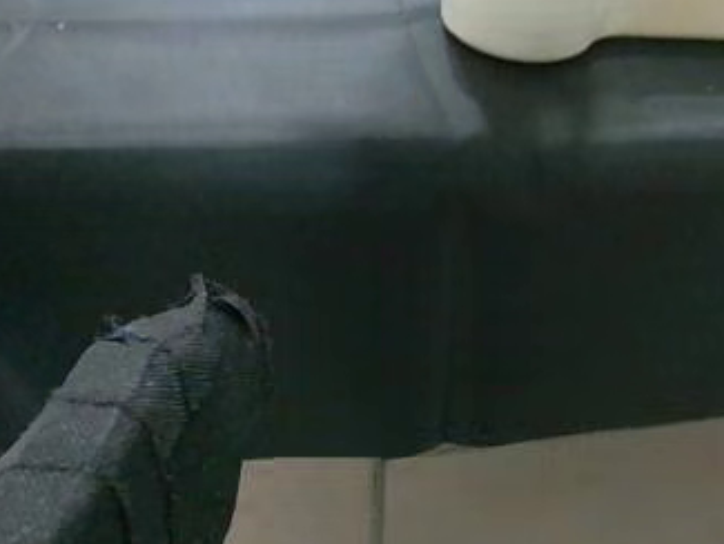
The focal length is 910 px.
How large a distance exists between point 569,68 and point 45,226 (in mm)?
158

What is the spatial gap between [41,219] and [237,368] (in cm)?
16.3

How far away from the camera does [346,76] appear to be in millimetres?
274

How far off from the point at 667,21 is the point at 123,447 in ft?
0.865

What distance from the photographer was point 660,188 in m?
0.260

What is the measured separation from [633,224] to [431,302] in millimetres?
65

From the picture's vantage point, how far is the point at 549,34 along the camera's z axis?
27.3 centimetres

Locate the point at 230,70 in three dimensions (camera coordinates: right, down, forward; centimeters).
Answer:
(-3.8, -6.0, 27.4)

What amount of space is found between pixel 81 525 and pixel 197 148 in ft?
0.613

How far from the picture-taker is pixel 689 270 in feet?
0.900

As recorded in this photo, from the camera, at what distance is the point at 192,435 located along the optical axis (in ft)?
0.273

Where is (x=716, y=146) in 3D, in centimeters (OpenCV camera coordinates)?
(10.7, -3.8, 26.1)

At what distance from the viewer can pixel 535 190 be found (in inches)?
10.03

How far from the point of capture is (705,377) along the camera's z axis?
0.298 meters

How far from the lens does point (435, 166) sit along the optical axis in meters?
0.251

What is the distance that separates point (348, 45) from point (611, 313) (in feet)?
0.387

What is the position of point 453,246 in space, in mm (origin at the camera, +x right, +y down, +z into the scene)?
(26, -7, 258)

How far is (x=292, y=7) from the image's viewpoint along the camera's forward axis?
0.305 metres
